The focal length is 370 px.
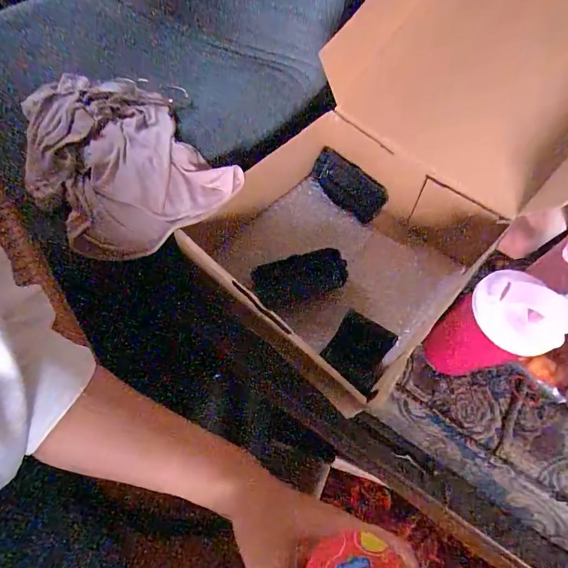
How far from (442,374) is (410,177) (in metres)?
0.248

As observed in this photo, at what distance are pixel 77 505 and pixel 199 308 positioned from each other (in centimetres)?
19.0

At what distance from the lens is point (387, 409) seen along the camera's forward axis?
0.422 meters

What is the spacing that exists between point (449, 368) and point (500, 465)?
10.5 cm

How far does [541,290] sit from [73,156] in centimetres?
46.7

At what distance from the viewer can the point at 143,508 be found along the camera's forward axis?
0.260 metres

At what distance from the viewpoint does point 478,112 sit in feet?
2.234

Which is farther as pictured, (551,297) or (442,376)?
(442,376)

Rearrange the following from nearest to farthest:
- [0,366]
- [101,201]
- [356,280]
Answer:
1. [0,366]
2. [101,201]
3. [356,280]

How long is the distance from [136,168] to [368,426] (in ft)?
1.281

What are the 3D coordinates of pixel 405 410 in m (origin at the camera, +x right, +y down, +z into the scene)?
(0.135, 0.141, 0.412)

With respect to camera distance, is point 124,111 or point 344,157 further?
point 344,157

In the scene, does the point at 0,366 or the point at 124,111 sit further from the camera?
the point at 124,111

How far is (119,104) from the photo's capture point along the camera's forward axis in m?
0.453

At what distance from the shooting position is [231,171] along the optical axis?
40.2 centimetres

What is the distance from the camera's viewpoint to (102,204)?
378mm

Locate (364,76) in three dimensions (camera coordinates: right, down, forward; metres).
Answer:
(0.137, -0.354, 0.629)

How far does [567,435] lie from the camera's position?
1.293 ft

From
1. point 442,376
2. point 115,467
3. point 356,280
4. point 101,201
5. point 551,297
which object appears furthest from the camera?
point 356,280

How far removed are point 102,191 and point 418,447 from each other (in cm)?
44.8

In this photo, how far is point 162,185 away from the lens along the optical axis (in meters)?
0.400

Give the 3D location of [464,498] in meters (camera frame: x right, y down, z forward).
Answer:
(0.198, 0.236, 0.406)

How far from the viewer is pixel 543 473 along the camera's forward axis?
1.235 feet
